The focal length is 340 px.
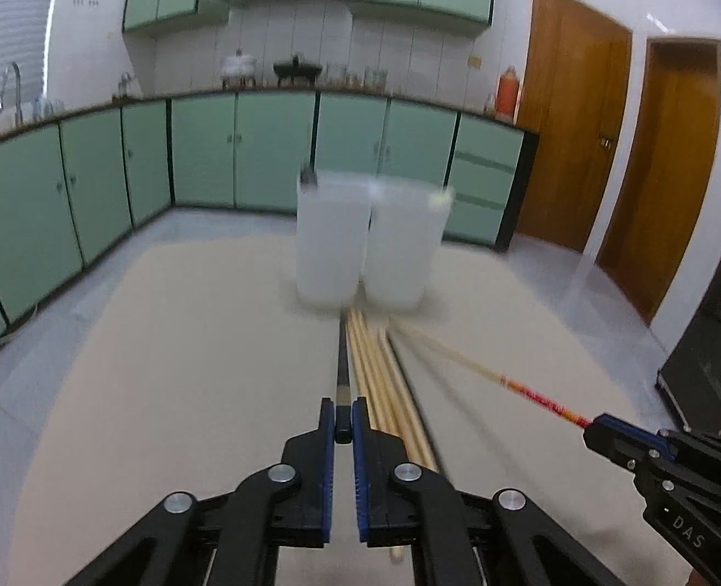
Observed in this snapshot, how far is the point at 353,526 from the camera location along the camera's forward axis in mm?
167

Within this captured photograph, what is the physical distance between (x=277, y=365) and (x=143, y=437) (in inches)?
5.04

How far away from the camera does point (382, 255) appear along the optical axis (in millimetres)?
336

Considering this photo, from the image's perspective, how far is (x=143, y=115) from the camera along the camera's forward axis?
4.507 ft

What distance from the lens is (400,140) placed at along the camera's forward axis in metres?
1.627

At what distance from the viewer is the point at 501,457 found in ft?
0.723

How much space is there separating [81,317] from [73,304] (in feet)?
0.435

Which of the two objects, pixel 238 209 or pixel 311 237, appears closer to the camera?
pixel 311 237

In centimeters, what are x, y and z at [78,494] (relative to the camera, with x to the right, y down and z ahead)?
(-18.9, 13.2, 13.3)

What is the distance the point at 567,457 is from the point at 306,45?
8.009 ft

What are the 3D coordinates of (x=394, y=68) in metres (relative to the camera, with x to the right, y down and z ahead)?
(0.243, -1.472, 1.836)

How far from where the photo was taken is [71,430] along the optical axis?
17.1 centimetres

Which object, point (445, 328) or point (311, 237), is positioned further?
point (445, 328)

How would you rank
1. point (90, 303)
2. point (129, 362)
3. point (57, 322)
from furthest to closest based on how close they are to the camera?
point (90, 303) → point (57, 322) → point (129, 362)

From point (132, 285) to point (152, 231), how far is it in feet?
5.233

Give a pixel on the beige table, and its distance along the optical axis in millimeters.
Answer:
(177, 359), 259 millimeters

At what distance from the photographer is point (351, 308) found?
0.356 metres

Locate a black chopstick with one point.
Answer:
(342, 370)

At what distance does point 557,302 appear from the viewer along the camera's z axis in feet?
5.065
